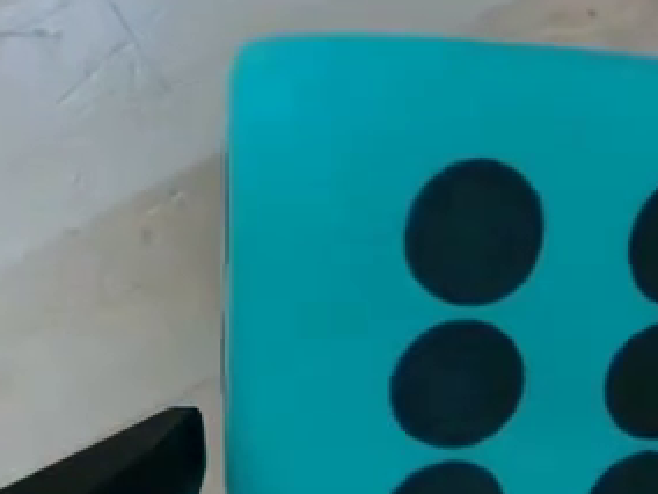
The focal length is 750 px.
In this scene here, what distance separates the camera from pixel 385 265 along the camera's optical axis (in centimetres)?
8.9

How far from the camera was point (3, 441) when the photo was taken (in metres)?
0.175

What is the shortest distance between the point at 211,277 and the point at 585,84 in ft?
0.337

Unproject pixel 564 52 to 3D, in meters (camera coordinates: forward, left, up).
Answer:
(0.090, -0.028, 0.023)

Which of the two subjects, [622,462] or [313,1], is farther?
[313,1]

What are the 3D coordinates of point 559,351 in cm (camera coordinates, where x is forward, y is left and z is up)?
(9.3, -2.9, -1.3)

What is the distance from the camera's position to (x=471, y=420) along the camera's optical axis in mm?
94

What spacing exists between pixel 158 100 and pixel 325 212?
0.087 m

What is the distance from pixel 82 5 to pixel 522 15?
0.090m

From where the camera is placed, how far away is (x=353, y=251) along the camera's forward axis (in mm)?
89

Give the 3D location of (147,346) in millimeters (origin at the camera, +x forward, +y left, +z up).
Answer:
(173, 40, -23)

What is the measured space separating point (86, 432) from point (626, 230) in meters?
0.133

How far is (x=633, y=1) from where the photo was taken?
0.534 ft

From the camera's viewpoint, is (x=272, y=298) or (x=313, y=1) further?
(x=313, y=1)

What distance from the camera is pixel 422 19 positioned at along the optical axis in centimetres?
16.2

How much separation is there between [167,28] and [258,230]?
0.288ft

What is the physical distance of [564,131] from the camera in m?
0.088

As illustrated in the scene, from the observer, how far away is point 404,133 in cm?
8.6

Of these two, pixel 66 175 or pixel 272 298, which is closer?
pixel 272 298

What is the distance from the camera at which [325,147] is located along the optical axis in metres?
0.086
